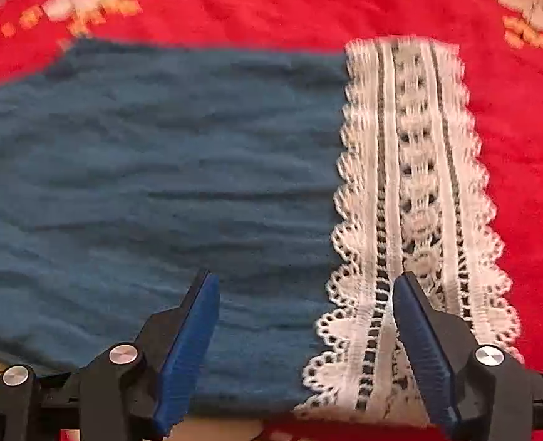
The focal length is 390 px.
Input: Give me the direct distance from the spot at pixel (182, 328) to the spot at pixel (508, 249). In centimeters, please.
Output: 12.5 centimeters.
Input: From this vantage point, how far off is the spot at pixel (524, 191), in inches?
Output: 6.0 inches.
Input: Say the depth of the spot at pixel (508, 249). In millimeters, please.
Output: 134 millimeters.
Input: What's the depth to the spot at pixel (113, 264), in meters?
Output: 0.150 meters.
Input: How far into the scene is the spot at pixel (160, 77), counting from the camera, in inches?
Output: 9.0 inches.
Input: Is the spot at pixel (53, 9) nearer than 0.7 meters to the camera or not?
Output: Yes.
